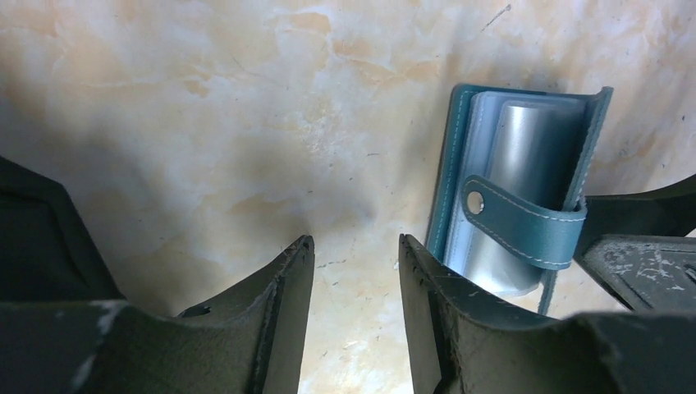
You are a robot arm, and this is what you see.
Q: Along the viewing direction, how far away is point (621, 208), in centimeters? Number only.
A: 19.9
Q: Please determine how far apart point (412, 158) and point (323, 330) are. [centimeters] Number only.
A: 9.4
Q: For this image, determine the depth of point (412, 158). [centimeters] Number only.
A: 16.1
